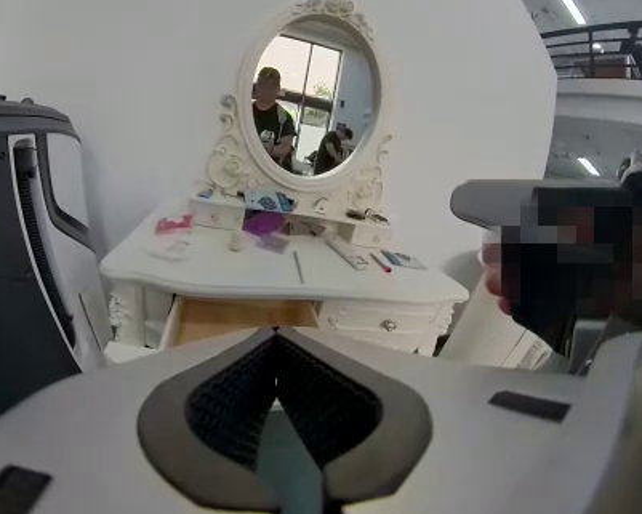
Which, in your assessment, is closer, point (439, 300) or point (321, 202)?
point (439, 300)

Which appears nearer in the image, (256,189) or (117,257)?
(117,257)

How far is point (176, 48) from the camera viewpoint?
0.48m

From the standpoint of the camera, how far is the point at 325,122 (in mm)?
770

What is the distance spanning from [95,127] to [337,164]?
0.87 meters

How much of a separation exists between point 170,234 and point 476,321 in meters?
1.42

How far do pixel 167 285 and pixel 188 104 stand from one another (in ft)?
1.88

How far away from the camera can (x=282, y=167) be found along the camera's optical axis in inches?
30.94

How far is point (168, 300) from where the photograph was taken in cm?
46.5

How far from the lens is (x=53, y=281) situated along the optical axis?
0.35 m

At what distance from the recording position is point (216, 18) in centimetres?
47.6

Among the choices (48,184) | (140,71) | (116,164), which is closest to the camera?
(48,184)

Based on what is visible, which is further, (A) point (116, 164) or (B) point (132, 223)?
(B) point (132, 223)

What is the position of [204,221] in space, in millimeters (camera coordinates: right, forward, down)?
(-344, 653, -98)

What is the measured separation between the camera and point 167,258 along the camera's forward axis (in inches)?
18.18

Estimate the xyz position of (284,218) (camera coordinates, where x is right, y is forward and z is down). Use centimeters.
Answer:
(-12.2, 79.8, -12.8)

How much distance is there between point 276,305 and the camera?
0.64 m

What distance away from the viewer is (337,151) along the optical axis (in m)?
0.83

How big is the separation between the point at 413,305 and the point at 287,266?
1.168ft

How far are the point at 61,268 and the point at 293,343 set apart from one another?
2.071 ft

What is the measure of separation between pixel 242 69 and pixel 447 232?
1136 mm

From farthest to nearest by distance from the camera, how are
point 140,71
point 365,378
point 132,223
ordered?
1. point 132,223
2. point 140,71
3. point 365,378

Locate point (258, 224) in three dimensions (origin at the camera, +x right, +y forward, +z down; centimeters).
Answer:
(-19.5, 73.4, -9.9)
